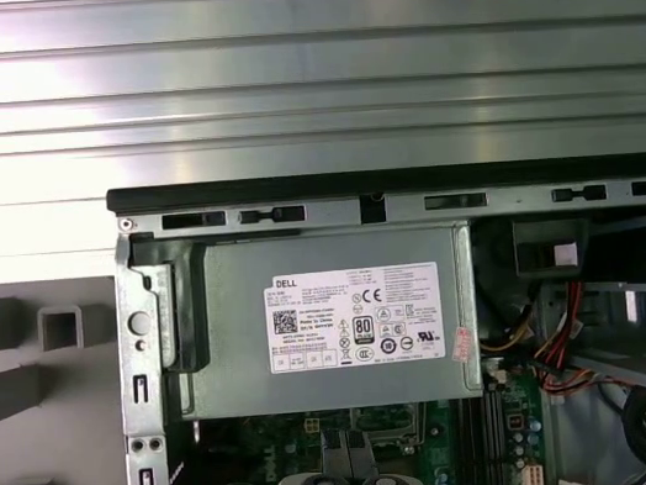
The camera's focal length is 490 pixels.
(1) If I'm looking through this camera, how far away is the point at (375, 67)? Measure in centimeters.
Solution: 39.1cm
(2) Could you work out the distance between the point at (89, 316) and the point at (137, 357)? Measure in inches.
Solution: 6.4in
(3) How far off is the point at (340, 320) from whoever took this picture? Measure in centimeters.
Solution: 21.4cm
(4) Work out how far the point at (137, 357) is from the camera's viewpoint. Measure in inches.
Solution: 7.7in
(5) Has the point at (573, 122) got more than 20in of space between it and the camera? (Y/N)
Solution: N
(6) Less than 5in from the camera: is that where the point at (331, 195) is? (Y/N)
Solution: N
